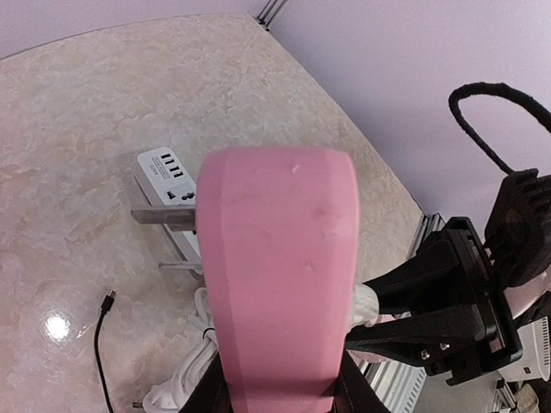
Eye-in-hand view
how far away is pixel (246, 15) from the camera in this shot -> 689 millimetres or so.
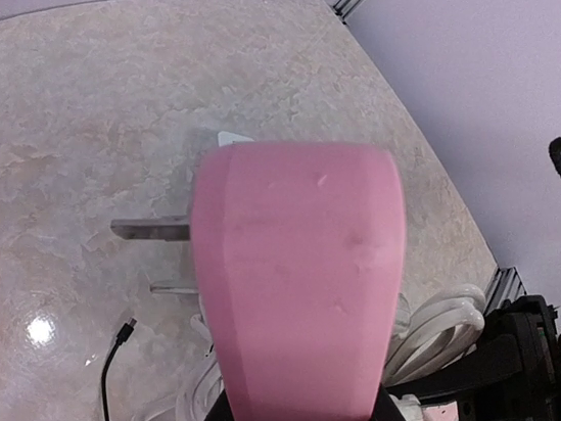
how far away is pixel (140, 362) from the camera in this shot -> 279 millimetres or so.
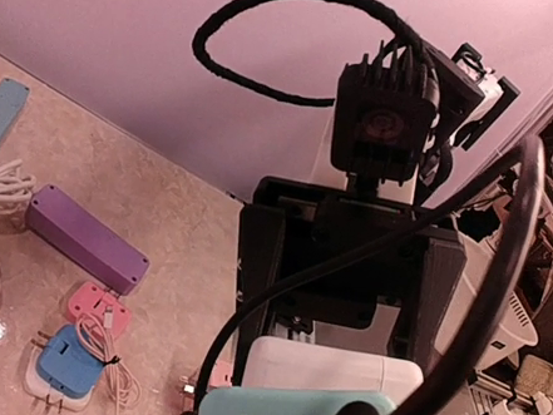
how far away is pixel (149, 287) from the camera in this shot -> 534 millimetres or so.
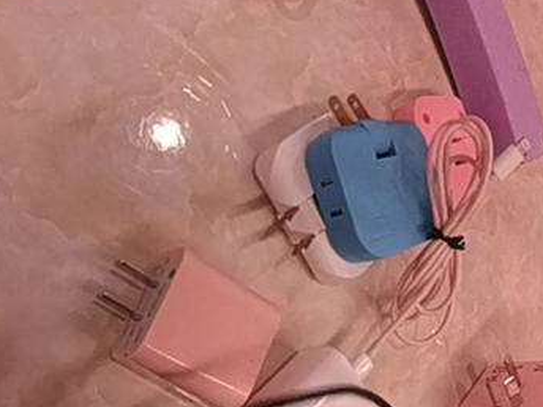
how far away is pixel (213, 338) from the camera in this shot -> 173 millimetres or so.
